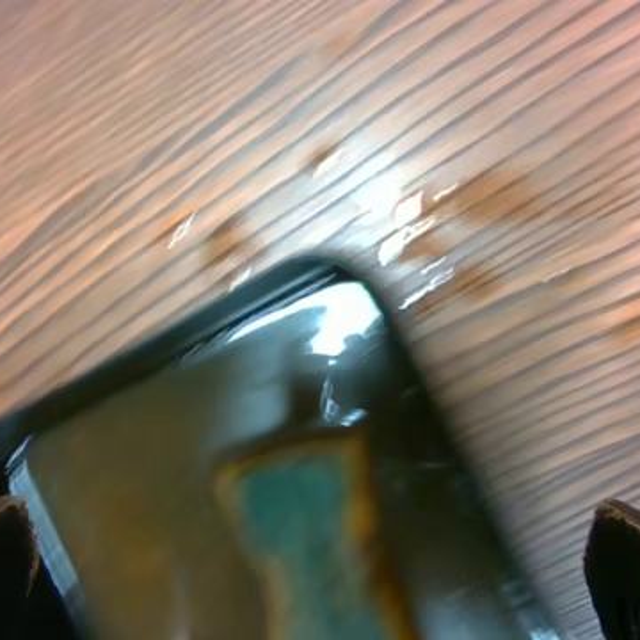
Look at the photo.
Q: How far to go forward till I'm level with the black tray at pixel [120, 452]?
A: Roughly 4.9 in.
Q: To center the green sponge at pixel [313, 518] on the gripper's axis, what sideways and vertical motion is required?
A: The gripper should go 0.1 in to the right and 3.8 in down.
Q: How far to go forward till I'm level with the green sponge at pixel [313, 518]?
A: Roughly 4.1 in.
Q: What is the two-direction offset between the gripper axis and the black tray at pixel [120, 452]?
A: To line the gripper up with the black tray at pixel [120, 452] in its own frame, it should move 3.1 in to the left and 3.2 in down.
